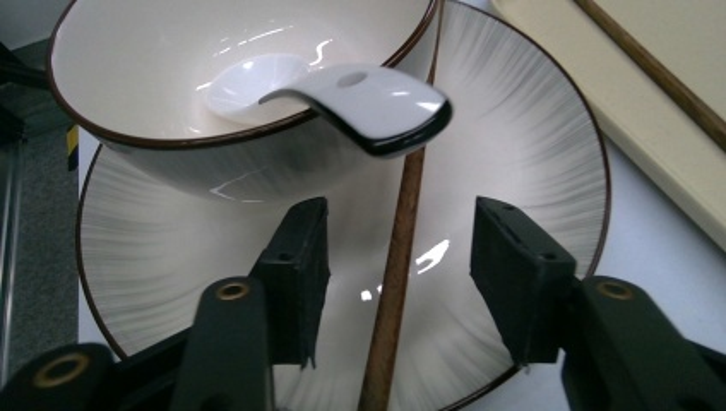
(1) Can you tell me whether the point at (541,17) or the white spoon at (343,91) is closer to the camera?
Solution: the white spoon at (343,91)
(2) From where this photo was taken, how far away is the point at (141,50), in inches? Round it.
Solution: ~5 in
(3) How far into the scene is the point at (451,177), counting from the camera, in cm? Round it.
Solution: ~15 cm
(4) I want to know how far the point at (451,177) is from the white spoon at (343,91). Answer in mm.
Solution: ~90 mm
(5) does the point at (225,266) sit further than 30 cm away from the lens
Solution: no
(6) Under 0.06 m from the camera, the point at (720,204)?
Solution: no
